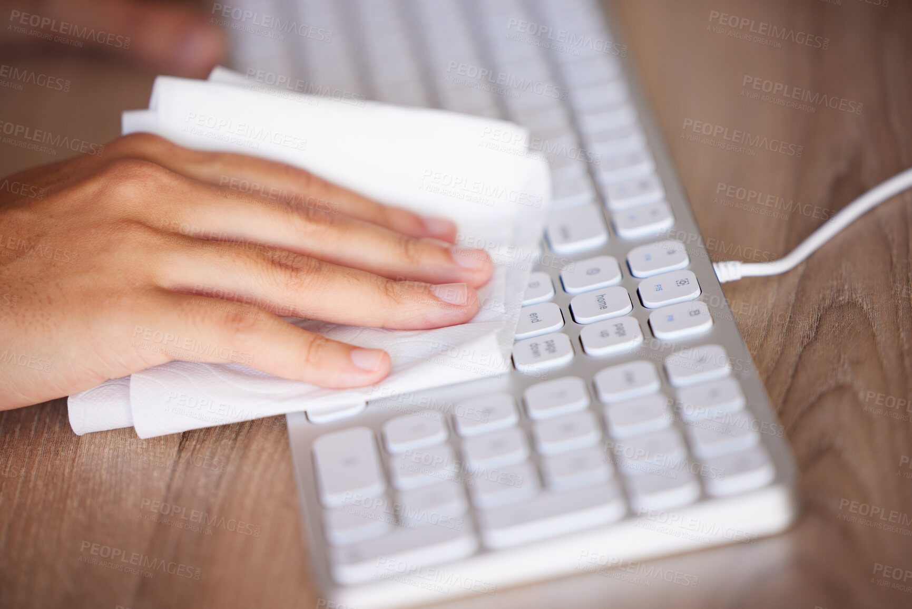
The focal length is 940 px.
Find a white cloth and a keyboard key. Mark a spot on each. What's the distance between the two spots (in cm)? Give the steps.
White cloth: pixel (382, 174), depth: about 29.6 cm
Keyboard key: pixel (551, 515), depth: about 22.5 cm
Offset across the image: about 10.2 cm
Depth offset = 29.6 - 22.5 = 7.1 cm
Distance = sqrt(offset across the image^2 + depth offset^2) = sqrt(10.2^2 + 7.1^2) = 12.4 cm
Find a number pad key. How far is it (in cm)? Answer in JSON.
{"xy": [347, 465], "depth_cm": 23.7}
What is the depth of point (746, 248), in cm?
28.6
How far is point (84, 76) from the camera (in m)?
0.362
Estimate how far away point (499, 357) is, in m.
0.250
